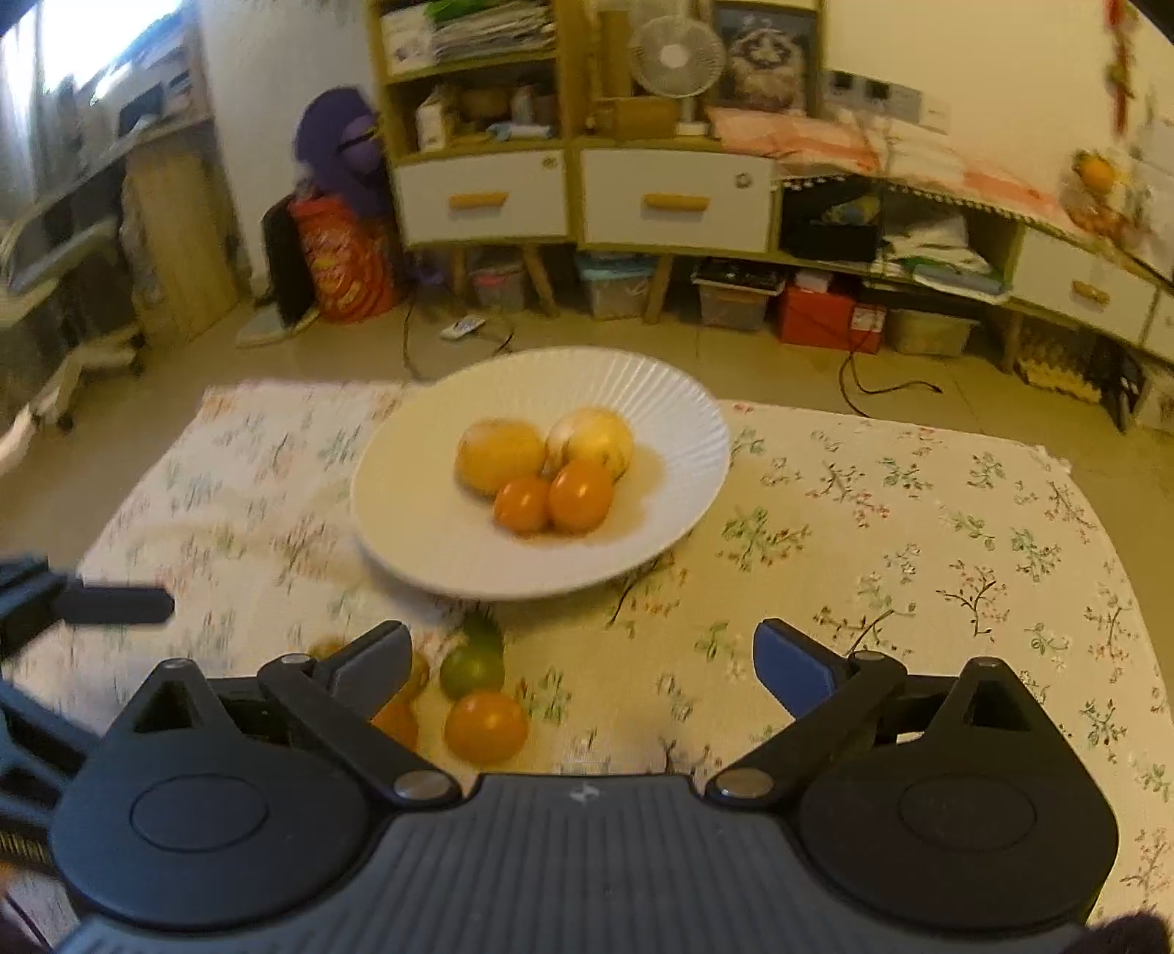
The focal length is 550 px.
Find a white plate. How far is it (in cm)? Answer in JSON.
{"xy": [417, 521], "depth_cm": 28.4}
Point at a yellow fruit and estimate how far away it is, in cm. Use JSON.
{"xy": [499, 452], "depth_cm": 29.3}
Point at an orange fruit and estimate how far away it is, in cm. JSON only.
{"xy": [580, 492], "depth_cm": 26.8}
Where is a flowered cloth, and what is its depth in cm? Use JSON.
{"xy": [931, 548], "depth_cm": 27.4}
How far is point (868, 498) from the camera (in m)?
0.306
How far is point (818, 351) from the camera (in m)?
1.036
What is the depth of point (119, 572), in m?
0.288
